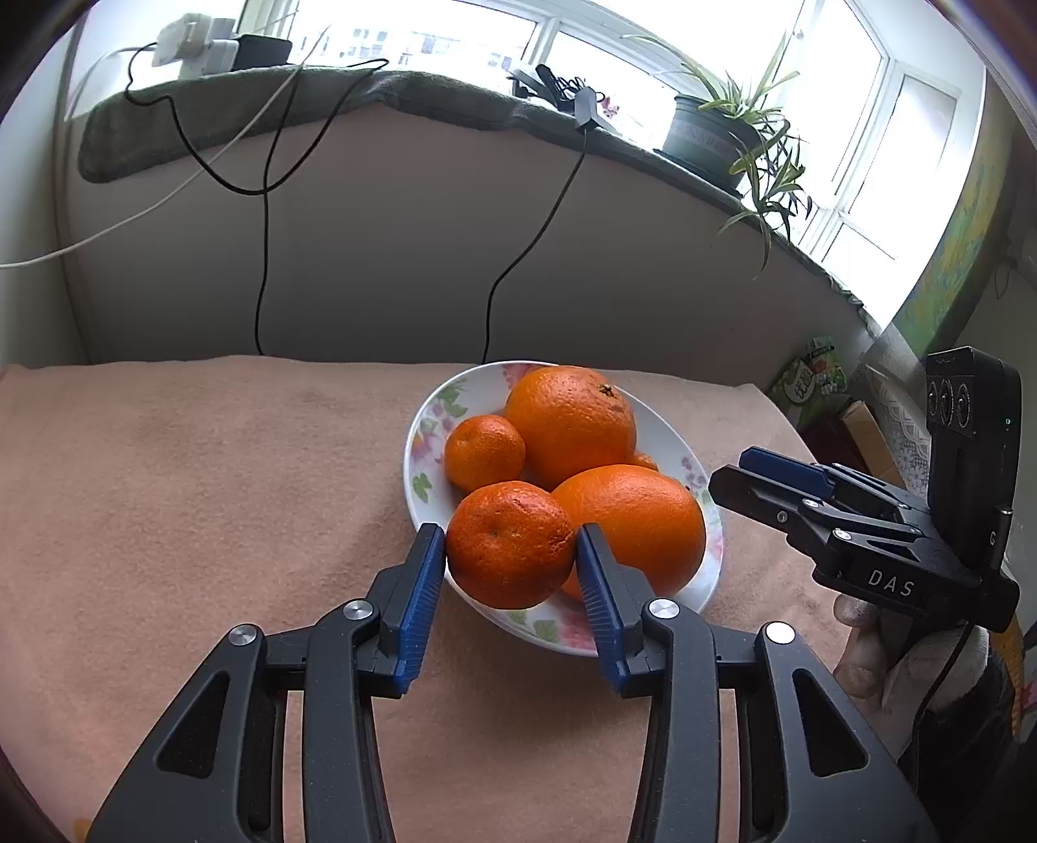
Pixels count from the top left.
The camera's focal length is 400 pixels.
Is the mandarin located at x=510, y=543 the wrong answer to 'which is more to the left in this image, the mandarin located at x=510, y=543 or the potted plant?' No.
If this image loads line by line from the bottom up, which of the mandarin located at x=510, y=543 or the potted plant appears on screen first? The mandarin.
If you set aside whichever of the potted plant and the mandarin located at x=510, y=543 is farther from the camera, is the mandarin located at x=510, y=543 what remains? Yes.
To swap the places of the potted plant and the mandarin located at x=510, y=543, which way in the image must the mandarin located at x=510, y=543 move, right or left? Right.
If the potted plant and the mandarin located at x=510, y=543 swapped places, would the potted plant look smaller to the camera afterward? No.
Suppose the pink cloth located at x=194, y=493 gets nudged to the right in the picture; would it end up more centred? Yes.
